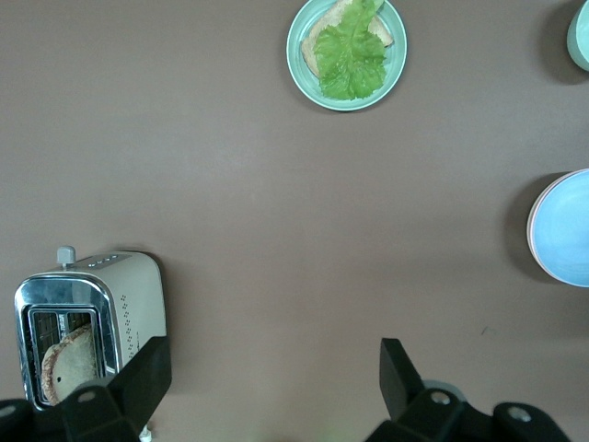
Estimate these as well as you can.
Tell me the distance from the camera to the spot at [84, 281]. No need to be exact.
That's 504 mm.
I'm wondering how far the spot at [5, 250] is from the spot at [475, 139]. No need to be exact.
About 906 mm, straight-line.
Give me the depth of the spot at [121, 257]. No need to be exact.
Maybe 620 mm.
How much distance separates the camera from the spot at [232, 349]? No need to be exact.
It's 691 mm away.
